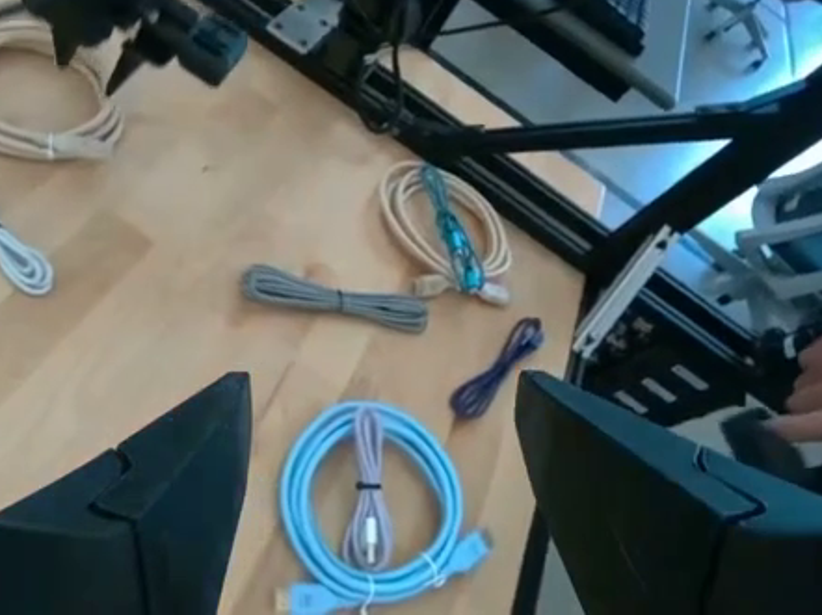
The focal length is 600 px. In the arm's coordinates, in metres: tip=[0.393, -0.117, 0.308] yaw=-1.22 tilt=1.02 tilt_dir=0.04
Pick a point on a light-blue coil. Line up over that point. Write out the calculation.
Light-blue coil: at (300, 495)
Spot straight below the gripper: (100, 596)
Offset right in the picture: about 0.112 m
Offset up in the picture: about 0.065 m
Picture right, in the arm's axes = (cos(yaw), sin(yaw)) = (cos(-1.22), sin(-1.22)) = (0.344, -0.939)
Picture up, in the arm's axes = (-sin(yaw), cos(yaw)) = (0.939, 0.344)
Move = offset right * picture right + offset up * picture up = 0.112 * (0.344, -0.939) + 0.065 * (0.939, 0.344) = (0.100, -0.083) m
Target = tip + move = (0.393, -0.117) + (0.100, -0.083) = (0.493, -0.200) m
Length of the move = sqrt(0.100^2 + (-0.083)^2) = 0.130 m
Lined up before moving (within 0.02 m)? 0.130 >= 0.02, so no
